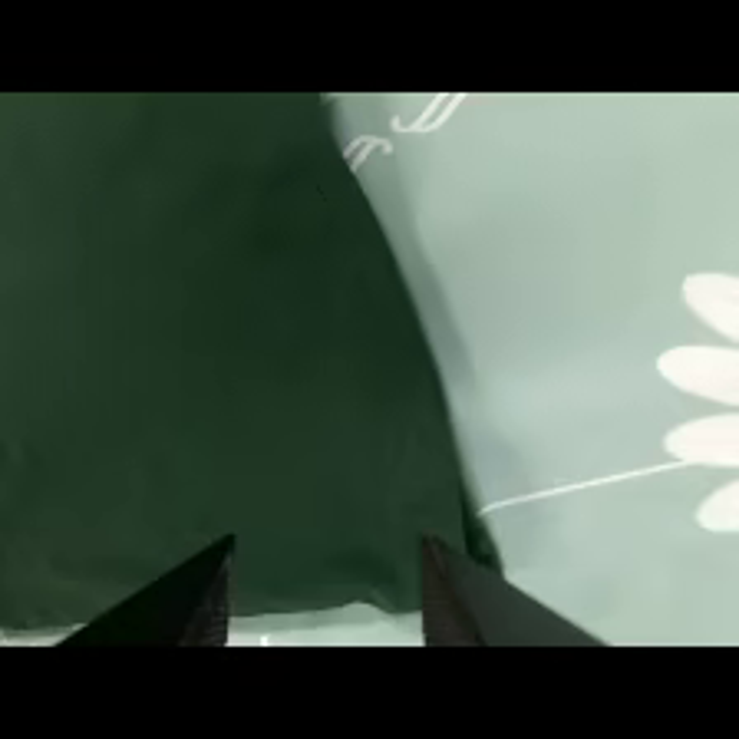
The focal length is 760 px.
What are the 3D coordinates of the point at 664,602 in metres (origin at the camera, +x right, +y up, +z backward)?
(0.101, -0.056, -0.222)

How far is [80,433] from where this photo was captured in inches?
13.56

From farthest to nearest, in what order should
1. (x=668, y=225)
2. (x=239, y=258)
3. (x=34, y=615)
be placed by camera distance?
(x=34, y=615) > (x=239, y=258) > (x=668, y=225)

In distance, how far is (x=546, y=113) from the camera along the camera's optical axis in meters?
0.20

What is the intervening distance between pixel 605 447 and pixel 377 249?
0.301 feet

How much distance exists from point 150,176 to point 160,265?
0.109ft

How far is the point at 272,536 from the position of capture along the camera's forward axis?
11.97 inches

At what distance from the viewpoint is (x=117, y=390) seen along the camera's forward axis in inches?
12.78

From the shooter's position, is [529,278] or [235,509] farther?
[235,509]

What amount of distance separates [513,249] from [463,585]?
104 mm

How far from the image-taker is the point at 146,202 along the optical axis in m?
0.29

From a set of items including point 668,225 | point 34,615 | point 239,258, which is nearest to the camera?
point 668,225

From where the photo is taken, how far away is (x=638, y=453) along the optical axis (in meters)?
0.21

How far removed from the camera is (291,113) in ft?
0.80

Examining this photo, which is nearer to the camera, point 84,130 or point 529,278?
point 529,278

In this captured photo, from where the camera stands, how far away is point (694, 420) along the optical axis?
0.665 feet

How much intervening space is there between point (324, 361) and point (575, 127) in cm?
11.0

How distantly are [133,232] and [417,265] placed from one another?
4.87 inches

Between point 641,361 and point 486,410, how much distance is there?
49mm

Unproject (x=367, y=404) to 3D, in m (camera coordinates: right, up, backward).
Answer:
(0.016, 0.002, -0.261)

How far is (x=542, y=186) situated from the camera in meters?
0.21

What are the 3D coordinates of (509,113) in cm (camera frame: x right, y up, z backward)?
(5.1, 8.1, -20.6)

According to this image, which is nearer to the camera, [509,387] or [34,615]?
[509,387]
